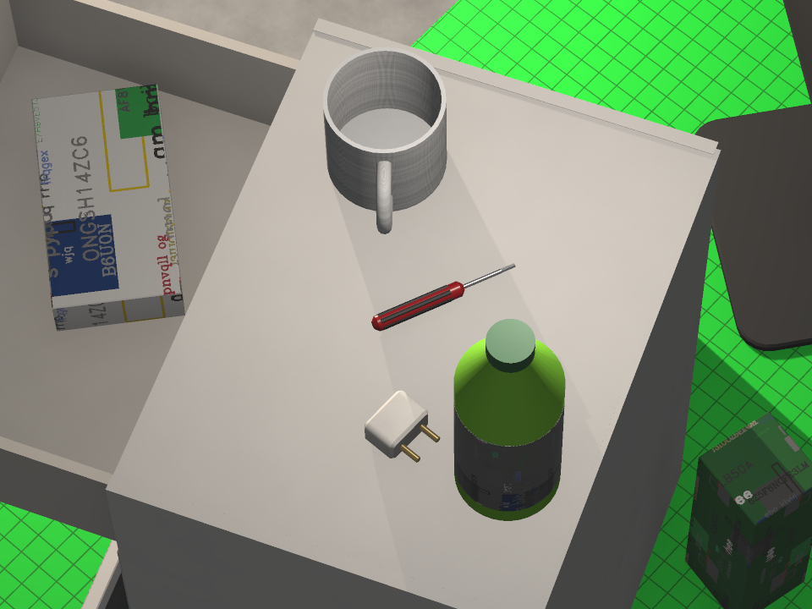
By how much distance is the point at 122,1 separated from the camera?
4.151 m

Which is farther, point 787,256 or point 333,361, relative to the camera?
point 787,256

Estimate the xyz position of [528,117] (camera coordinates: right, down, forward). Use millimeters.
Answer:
(83, -128, 2451)

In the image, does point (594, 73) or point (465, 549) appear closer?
point (465, 549)

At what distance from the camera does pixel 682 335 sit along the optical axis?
2.570 metres

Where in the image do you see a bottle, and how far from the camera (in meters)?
(508, 423), 2.192 meters

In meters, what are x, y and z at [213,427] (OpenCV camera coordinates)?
(-0.125, 0.080, 2.346)

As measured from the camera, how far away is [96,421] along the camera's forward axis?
2.487 metres

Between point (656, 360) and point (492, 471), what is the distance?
251 mm

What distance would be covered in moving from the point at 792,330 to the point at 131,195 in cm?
66.4

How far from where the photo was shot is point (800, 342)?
294.1 centimetres

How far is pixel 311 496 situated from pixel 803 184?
0.822 m

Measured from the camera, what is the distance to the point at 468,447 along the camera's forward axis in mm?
2241

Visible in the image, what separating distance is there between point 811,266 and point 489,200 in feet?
2.029

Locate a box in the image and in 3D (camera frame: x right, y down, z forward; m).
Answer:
[106, 208], at (-0.210, -0.067, 2.525)

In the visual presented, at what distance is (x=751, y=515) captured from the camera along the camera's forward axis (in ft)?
8.749

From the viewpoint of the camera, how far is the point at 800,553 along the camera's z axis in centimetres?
278.7

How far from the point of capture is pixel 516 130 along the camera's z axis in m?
2.446
